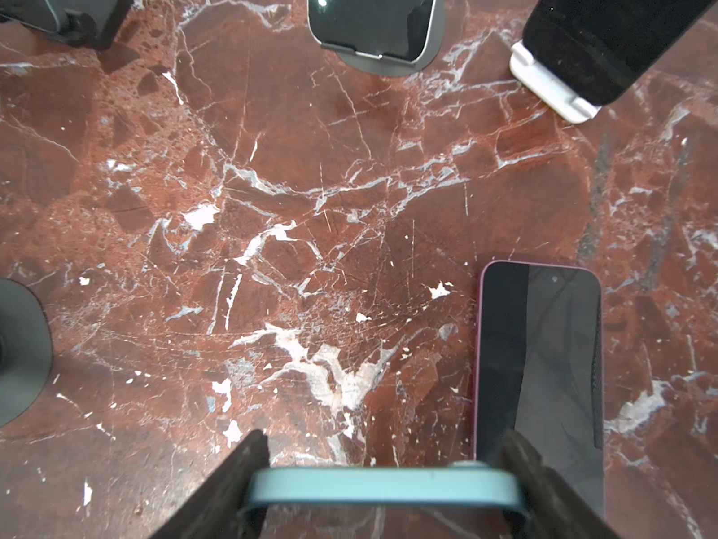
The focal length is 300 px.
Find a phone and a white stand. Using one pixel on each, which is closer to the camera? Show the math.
Phone: pixel (539, 395), depth ≈ 17.1 cm
White stand: pixel (575, 109), depth ≈ 19.9 cm
Compare the depths: 17.1 < 19.9
Answer: phone
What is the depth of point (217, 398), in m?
0.176
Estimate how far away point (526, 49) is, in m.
0.197
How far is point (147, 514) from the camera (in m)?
0.166
